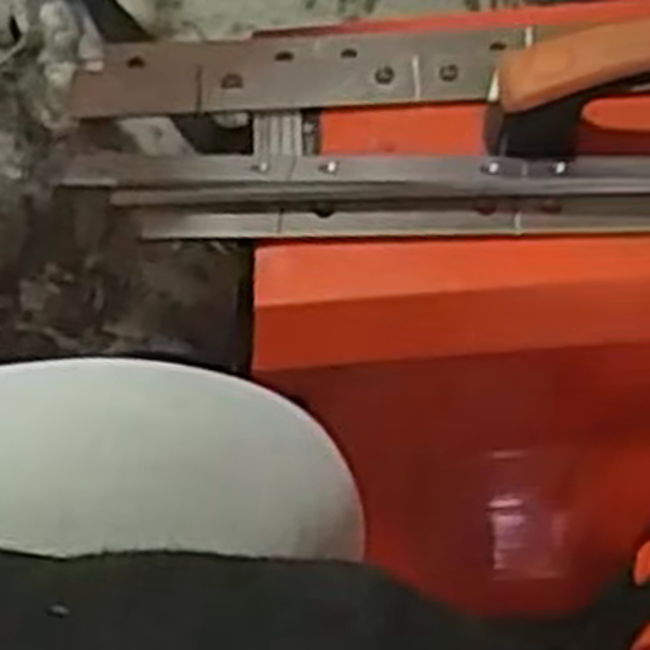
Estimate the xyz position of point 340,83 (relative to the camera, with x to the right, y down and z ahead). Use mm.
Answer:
(7, -112, 625)

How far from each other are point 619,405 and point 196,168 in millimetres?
216

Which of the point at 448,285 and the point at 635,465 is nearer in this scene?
the point at 448,285

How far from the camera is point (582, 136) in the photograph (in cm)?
58.5

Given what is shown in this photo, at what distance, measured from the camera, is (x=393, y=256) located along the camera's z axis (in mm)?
572

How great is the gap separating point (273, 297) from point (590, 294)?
132 millimetres

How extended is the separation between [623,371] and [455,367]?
0.074 meters

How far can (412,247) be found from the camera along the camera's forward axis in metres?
0.572

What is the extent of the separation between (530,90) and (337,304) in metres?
0.122

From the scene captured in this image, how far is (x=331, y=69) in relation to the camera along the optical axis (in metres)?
0.629

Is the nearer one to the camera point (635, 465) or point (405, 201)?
point (405, 201)

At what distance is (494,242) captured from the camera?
1.858 feet

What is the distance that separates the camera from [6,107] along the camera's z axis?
1.178 metres

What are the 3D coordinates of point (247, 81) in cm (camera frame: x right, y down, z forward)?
(-3.5, -11.2, 62.2)

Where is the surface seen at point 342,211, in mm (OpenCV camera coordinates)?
(8, -49, 576)

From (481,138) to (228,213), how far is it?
0.390ft

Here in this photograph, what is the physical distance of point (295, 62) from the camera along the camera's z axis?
62.9 centimetres

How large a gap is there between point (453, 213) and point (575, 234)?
0.052m

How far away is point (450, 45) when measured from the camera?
2.040ft

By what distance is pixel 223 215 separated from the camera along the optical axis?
580 mm
